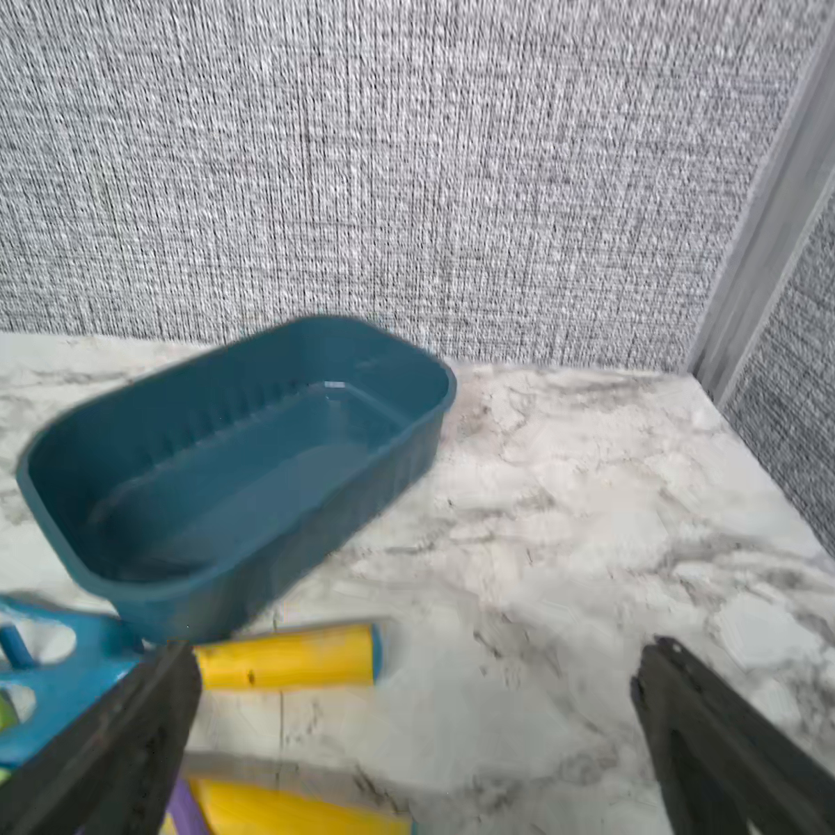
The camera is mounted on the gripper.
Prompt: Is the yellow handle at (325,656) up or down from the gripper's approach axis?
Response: down

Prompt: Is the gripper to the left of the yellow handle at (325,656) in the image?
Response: no

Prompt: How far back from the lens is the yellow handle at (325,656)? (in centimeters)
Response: 22.2 centimetres

